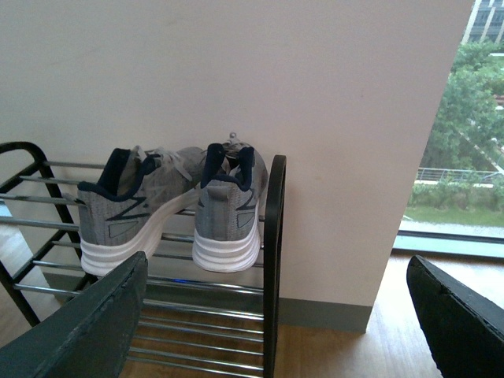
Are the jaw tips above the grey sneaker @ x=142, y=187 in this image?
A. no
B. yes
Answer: A
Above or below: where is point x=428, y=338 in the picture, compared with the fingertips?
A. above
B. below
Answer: B
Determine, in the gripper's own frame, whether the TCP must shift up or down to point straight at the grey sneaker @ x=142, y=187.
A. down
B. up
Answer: A
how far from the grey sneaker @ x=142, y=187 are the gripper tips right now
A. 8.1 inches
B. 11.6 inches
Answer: B
